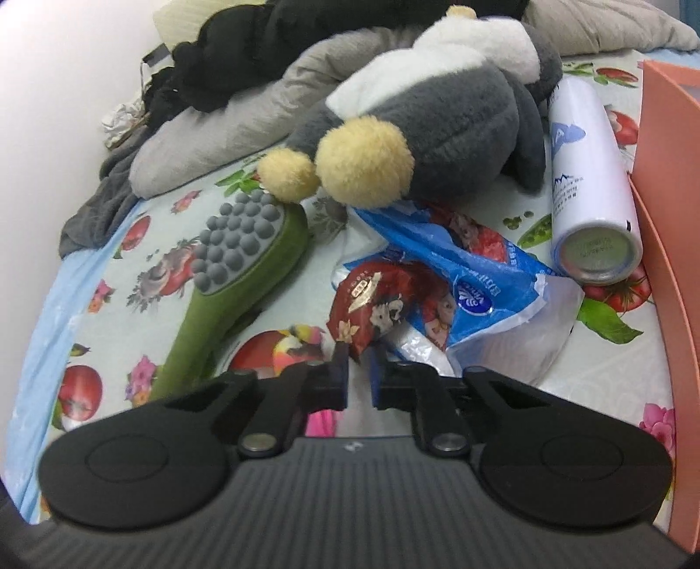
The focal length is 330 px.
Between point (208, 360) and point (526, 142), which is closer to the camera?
point (526, 142)

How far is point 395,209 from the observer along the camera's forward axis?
0.585ft

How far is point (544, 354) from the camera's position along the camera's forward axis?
140mm

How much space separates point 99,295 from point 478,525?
18.35 inches

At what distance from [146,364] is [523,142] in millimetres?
378

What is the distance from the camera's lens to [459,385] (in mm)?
85

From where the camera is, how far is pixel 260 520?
36 mm

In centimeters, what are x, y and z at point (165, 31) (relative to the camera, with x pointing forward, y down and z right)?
(116.4, -128.9, -102.6)

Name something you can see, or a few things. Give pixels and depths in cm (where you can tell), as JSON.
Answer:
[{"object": "red snack packet", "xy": [376, 307], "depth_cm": 15.3}, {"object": "blue plastic bag", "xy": [477, 272], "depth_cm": 13.1}, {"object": "white spray can", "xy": [586, 188], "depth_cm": 14.7}, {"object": "coral bin", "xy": [670, 263]}]

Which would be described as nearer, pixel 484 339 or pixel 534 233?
pixel 484 339

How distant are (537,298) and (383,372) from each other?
2.98 inches

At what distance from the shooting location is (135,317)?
0.303 m

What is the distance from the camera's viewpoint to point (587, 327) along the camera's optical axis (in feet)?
0.505

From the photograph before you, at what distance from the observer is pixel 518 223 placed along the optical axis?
0.212 metres

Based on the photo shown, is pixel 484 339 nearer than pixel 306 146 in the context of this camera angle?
Yes

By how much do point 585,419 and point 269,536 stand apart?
6.7 cm

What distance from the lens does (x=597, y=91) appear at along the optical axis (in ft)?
0.886

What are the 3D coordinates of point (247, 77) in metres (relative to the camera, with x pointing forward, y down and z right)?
(0.436, -0.310, -0.174)
